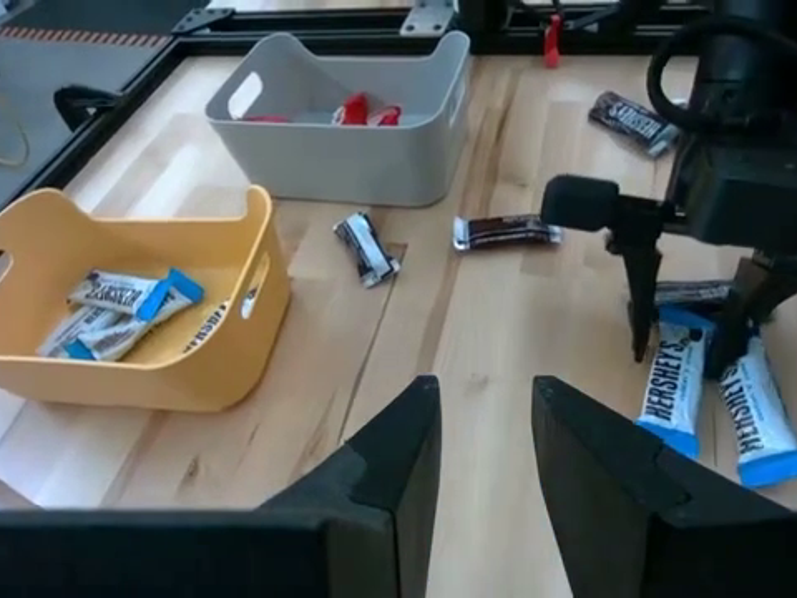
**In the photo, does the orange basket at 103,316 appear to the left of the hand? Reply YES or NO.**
YES.

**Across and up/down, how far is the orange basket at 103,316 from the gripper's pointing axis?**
Left 0.252 m, down 0.085 m.

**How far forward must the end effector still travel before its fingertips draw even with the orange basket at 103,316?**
0.261 m.

